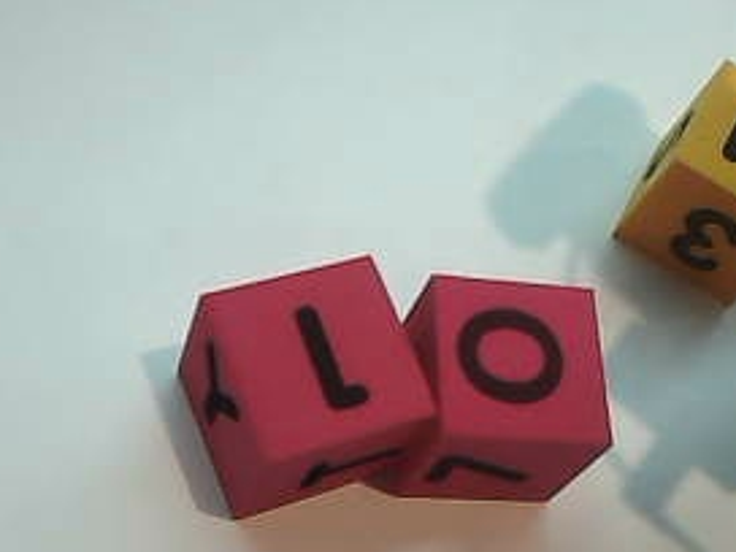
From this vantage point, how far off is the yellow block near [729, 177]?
About 39.3 cm
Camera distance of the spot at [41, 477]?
About 34.4 cm
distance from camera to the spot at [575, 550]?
About 37.1 cm
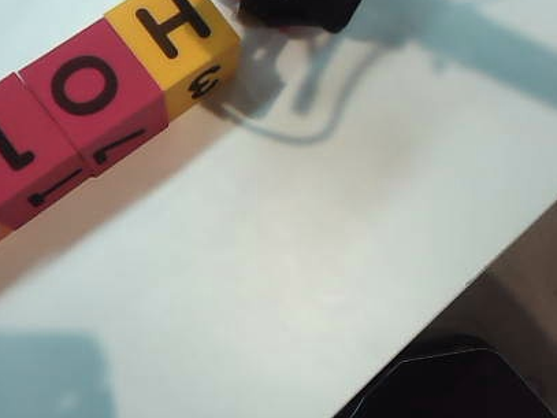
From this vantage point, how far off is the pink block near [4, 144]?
About 27.9 cm
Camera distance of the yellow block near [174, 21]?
About 29.6 cm
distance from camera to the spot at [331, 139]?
About 36.5 cm
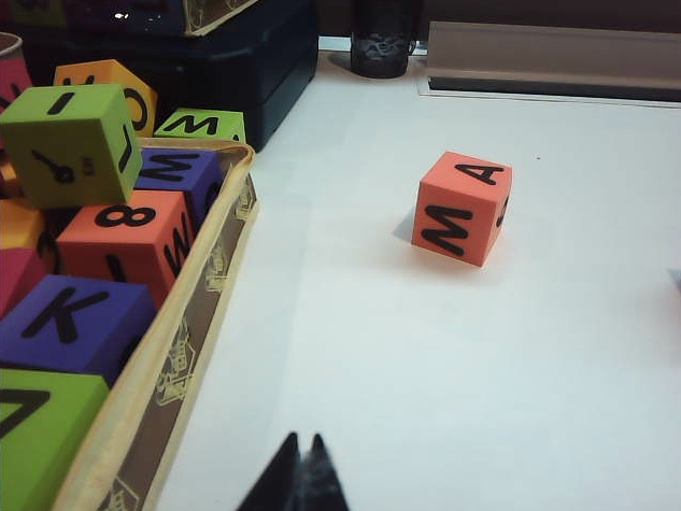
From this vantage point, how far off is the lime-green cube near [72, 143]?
About 25.4 cm
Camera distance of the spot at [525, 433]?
About 22.6 cm
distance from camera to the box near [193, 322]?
About 24.3 cm
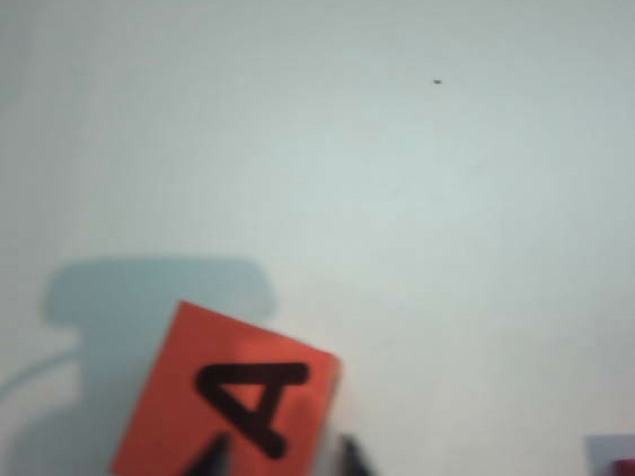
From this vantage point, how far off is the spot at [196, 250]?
About 20.6 cm
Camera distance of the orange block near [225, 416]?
About 13.9 cm
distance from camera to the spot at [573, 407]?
About 18.1 cm
